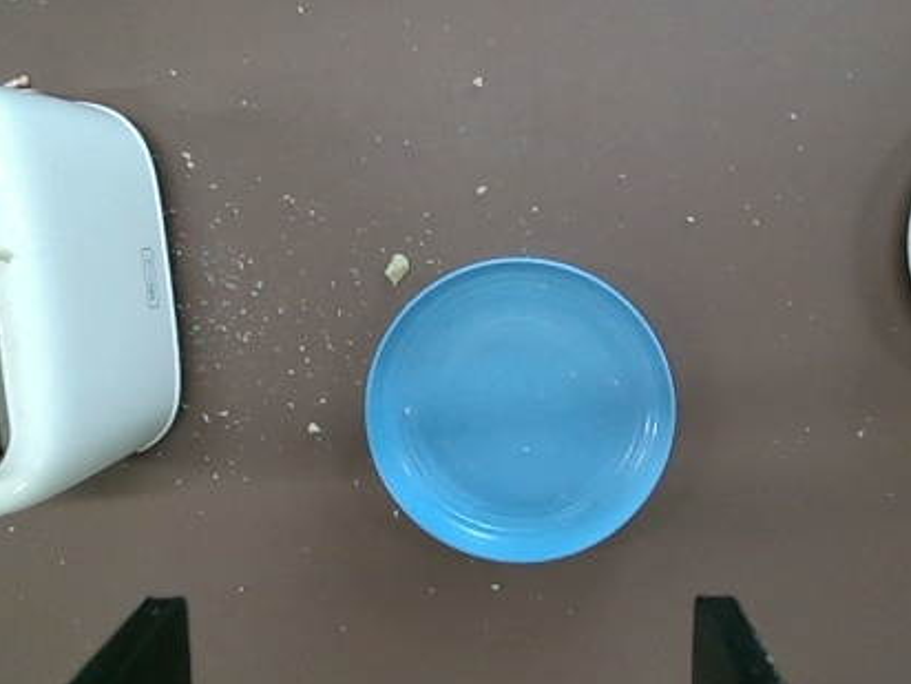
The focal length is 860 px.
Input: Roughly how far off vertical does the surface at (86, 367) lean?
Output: 4°
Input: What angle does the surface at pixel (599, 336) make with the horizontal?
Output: 15°
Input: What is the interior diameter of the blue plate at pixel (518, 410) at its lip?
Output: 18 centimeters
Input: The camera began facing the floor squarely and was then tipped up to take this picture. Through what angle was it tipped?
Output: 9°
